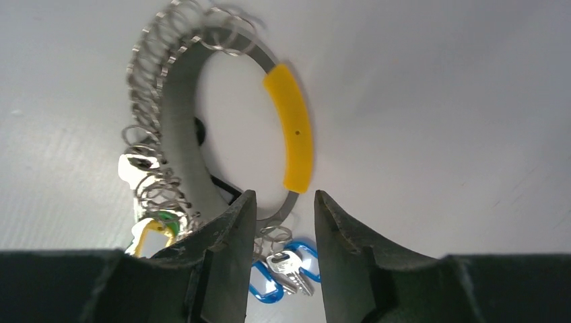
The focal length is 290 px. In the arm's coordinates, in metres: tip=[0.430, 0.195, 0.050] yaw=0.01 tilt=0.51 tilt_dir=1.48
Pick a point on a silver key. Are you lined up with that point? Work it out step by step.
Silver key: at (284, 262)
Spot straight below the gripper: (281, 162)
Gap right in the picture ≈ 0.002 m
Gap up in the picture ≈ -0.081 m
Picture right, in the arm's axes = (cos(yaw), sin(yaw)) = (cos(0.01), sin(0.01)) = (1.000, 0.010)
Picture up, in the arm's axes = (-sin(yaw), cos(yaw)) = (-0.010, 1.000)
Move = gap right · picture right + gap up · picture up = 0.002 · (1.000, 0.010) + (-0.081) · (-0.010, 1.000) = (0.003, -0.081) m
Target = tip + move = (0.430, 0.195) + (0.003, -0.081) = (0.433, 0.114) m
Length of the move = √(0.003² + (-0.081)²) = 0.081 m
Lined up (within 0.02 m)? 0.081 ≥ 0.02, so no
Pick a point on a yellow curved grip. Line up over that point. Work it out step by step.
Yellow curved grip: at (280, 84)
Spot straight below the gripper: (281, 162)
Gap right in the picture ≈ 0.000 m
Gap up in the picture ≈ 0.050 m
Picture right, in the arm's axes = (cos(yaw), sin(yaw)) = (cos(0.01), sin(0.01)) = (1.000, 0.010)
Picture up, in the arm's axes = (-sin(yaw), cos(yaw)) = (-0.010, 1.000)
Move = gap right · picture right + gap up · picture up = 0.000 · (1.000, 0.010) + 0.050 · (-0.010, 1.000) = (-0.001, 0.050) m
Target = tip + move = (0.430, 0.195) + (-0.001, 0.050) = (0.429, 0.245) m
Length of the move = √((-0.001)² + 0.050²) = 0.050 m
Already lined up (within 0.02 m)? 0.050 ≥ 0.02, so no
